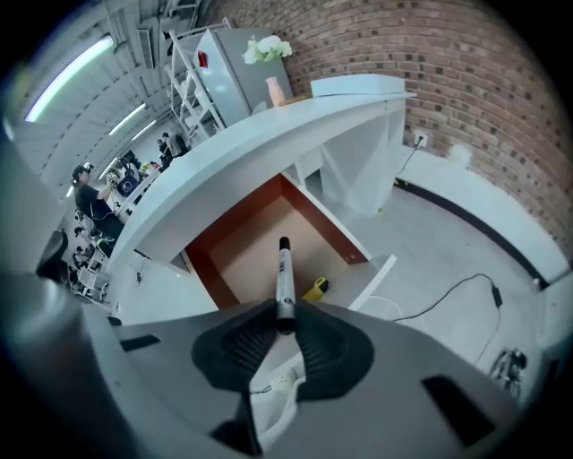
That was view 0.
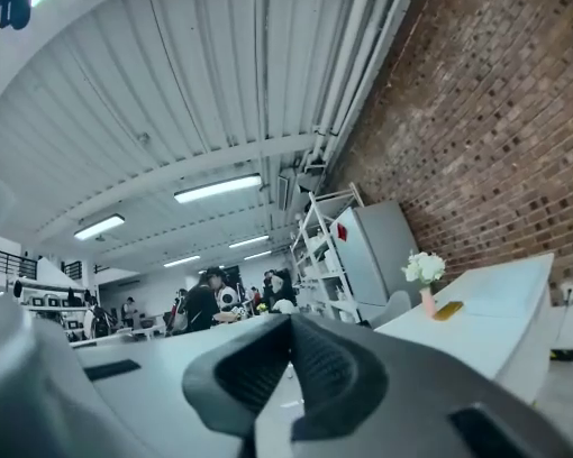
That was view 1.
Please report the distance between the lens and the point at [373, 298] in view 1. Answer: Roughly 1.307 m from the viewpoint.
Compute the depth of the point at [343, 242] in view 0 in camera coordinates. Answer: Somewhere near 0.284 m.
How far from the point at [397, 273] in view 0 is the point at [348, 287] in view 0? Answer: It comes to 0.662 m.
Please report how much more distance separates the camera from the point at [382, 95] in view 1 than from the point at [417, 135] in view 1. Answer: 0.167 m, approximately.
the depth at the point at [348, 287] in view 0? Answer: Looks like 0.223 m.
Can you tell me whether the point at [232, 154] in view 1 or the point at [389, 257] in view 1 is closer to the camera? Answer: It's the point at [389, 257] in view 1.
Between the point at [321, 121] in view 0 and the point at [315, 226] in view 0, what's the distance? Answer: About 0.235 m, straight-line.
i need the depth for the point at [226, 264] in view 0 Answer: The depth is 0.337 m.
